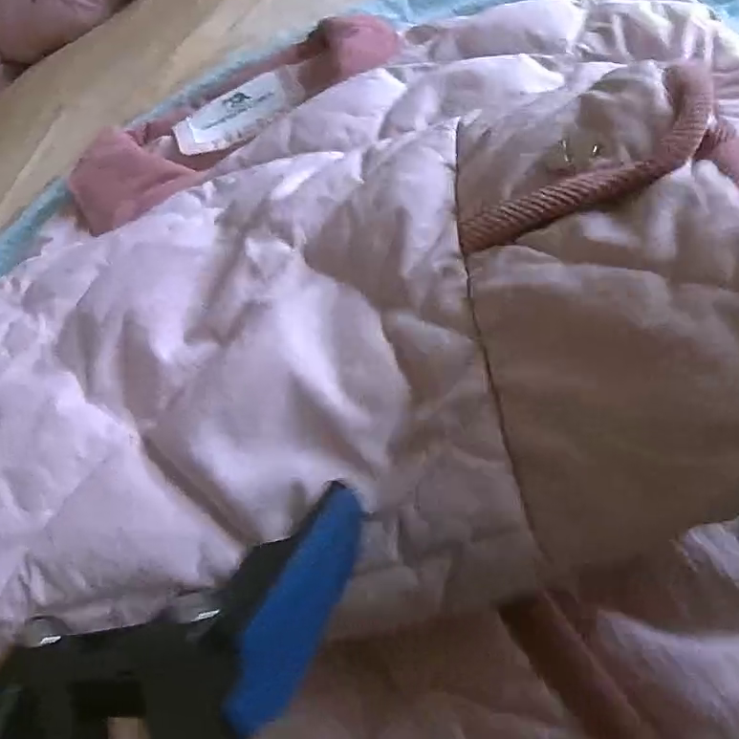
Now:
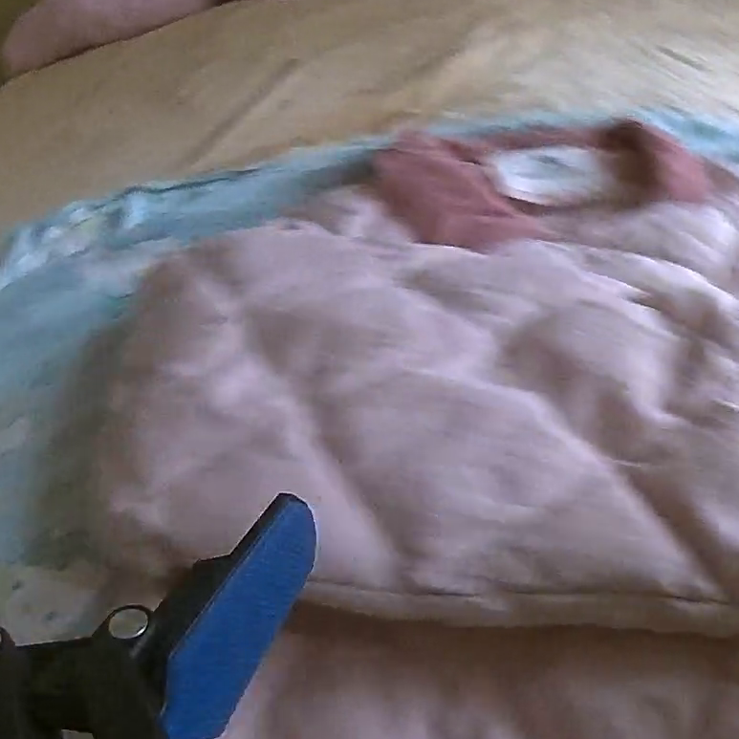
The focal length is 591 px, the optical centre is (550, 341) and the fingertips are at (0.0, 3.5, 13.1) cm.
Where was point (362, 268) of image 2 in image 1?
out of view
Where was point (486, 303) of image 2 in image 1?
[58, 290]
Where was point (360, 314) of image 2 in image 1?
out of view
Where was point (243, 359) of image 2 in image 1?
out of view
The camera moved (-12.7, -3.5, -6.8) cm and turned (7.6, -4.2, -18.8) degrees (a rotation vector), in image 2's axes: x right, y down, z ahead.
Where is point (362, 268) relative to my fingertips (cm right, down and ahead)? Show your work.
Match in image 1: out of view, so can't triangulate
Depth by eye: about 26.5 cm
Right of the camera: about -8.8 cm
Down from the camera: about -3.4 cm
From the fingertips = (right, down, depth) - fingertips = (-8.8, -3.4, 26.5) - (0.0, 3.5, 13.1) = (-8.8, -6.9, 13.4) cm
Between the fingers? no
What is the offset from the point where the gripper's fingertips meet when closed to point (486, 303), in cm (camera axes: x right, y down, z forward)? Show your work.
Match in image 1: (58, 290)
Lens distortion: too large to triangulate
Depth by eye: about 25.1 cm
Right of the camera = (x - centre x) * depth / focal length = (486 - 550) * 25.1 / 591 = -2.7 cm
Down from the camera = (y - centre y) * depth / focal length = (303 - 341) * 25.1 / 591 = -1.6 cm
From the fingertips = (right, down, depth) - fingertips = (-2.7, -1.6, 25.1) - (0.0, 3.5, 13.1) = (-2.7, -5.1, 12.0) cm
Between the fingers? no
